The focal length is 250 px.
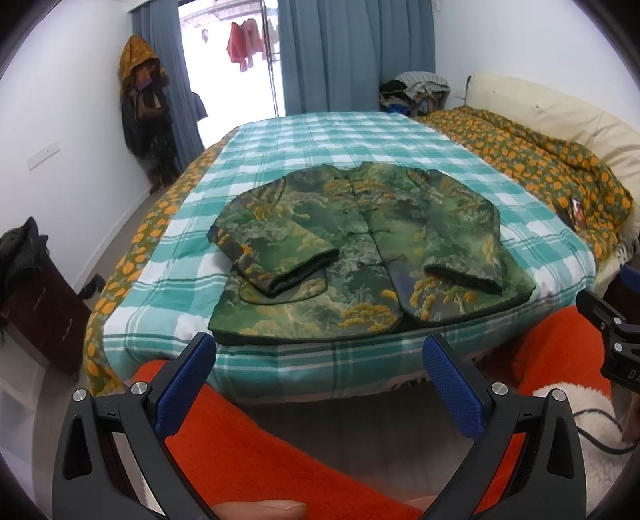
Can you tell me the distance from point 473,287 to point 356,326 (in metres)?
0.207

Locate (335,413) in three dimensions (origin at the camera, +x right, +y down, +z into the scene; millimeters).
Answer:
(47, 454, 668)

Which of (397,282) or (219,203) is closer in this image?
(397,282)

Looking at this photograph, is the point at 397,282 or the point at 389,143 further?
the point at 389,143

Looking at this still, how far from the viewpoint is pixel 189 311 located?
39.8 cm

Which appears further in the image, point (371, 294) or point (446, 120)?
point (446, 120)

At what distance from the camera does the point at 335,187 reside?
2.132ft

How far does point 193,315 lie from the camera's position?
0.374 metres

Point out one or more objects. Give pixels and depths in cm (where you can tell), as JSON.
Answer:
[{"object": "teal checked cover", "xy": [320, 140], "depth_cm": 108.3}, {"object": "dark cabinet", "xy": [36, 304]}]

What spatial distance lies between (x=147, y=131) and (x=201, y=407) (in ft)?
8.225

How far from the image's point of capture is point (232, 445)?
204 millimetres

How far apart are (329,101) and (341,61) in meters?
0.490

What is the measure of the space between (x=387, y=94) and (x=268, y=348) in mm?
2701

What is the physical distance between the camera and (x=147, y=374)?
0.254 metres

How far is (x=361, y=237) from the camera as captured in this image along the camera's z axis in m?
0.462

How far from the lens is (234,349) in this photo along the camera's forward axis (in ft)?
1.064

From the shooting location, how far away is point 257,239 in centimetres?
44.5

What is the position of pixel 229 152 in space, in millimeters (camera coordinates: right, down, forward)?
(-440, -555, 1052)
